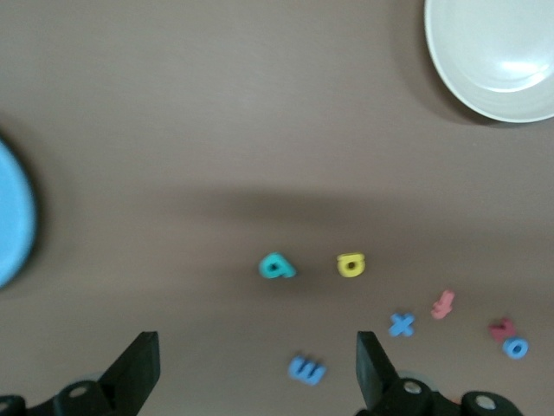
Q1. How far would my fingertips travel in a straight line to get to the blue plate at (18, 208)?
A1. About 0.294 m

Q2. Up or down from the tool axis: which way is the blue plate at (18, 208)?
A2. Up

